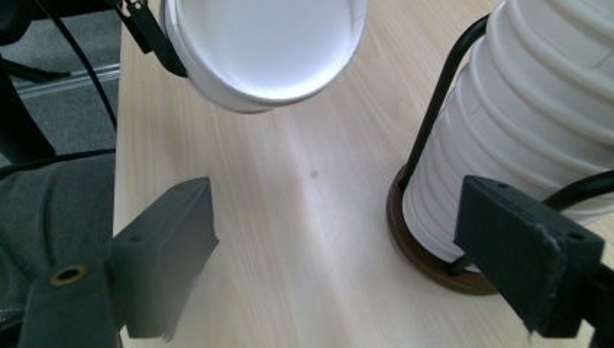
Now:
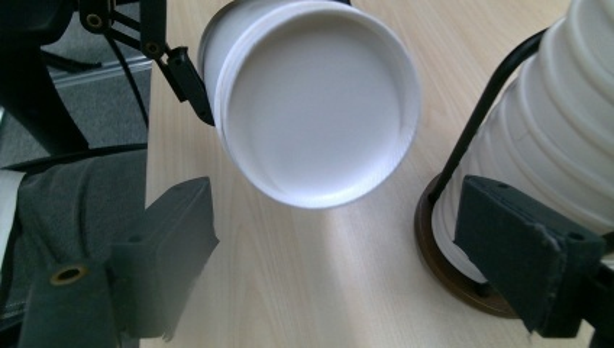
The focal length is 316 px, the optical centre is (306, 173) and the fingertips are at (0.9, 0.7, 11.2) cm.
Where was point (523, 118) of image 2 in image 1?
[475, 92]
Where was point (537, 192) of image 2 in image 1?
[494, 162]
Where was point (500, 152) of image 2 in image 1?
[458, 128]
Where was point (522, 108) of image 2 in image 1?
[474, 83]
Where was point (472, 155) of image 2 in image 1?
[435, 136]
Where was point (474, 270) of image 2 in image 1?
[443, 249]
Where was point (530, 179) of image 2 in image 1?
[486, 150]
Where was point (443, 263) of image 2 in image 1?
[414, 245]
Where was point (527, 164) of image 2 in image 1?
[482, 136]
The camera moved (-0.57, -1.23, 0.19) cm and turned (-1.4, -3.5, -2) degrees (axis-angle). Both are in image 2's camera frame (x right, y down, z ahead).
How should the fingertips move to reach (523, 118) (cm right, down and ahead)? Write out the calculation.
In image 1: (475, 92)
Lens distortion: small
With the camera's turn undone = (475, 92) rotated by (1.4, 3.5, 2) degrees = (505, 87)
Parallax in y = 87 − 118 = -31 px
Pixels from centre = 87 − 173 = -86 px
Depth = (focal length × move down − pixels from centre × move ahead) / parallax = (316 × (-1.23) − (-86) × 0.19) / (-31) = (-388.68 − (-16.34)) / (-31) = -372.34 / (-31) = 12.0 cm
Right of the camera = (x − centre x) × depth / focal length = (523 − 306) × 12.0 / 316 = 8.2 cm
Down from the camera = (y − centre y) × depth / focal length = (118 − 173) × 12.0 / 316 = -2.1 cm
Offset = (right, down, depth) − fingertips = (8.2, -2.1, 12.0) − (0.9, 0.7, 11.2) = (7.3, -2.8, 0.8) cm
Is that point where the fingertips would close? no
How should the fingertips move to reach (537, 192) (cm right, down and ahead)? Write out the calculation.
In image 1: (494, 162)
Lens distortion: small
With the camera's turn undone = (494, 162) rotated by (1.4, 3.5, 2) degrees = (522, 161)
Parallax in y = 161 − 192 = -31 px
Pixels from centre = 161 − 173 = -12 px
Depth = (focal length × move down − pixels from centre × move ahead) / parallax = (316 × (-1.23) − (-12) × 0.19) / (-31) = (-388.68 − (-2.28)) / (-31) = -386.4 / (-31) = 12.5 cm
Right of the camera ≈ 9.3 cm
Down from the camera ≈ 0.7 cm
Offset = (right, down, depth) − fingertips = (9.3, 0.7, 12.5) − (0.9, 0.7, 11.2) = (8.4, 0.0, 1.3) cm
Is that point where the fingertips would close? no
